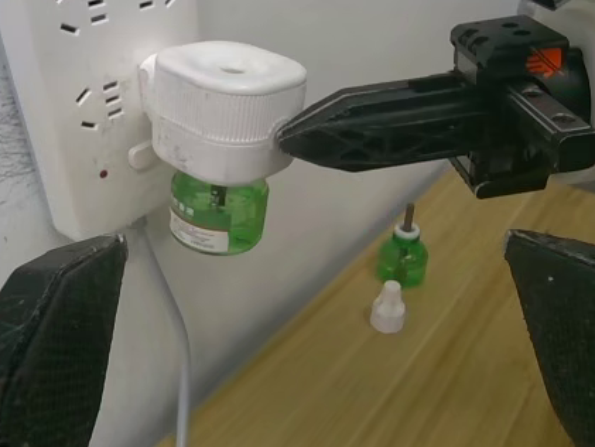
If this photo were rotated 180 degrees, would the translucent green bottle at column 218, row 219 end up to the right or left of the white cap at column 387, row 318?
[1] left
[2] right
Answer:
2
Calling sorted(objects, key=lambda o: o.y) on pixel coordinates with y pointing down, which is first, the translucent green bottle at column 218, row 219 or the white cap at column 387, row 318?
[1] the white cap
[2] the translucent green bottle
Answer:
2
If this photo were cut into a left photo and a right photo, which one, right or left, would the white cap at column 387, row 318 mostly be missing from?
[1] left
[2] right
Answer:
1
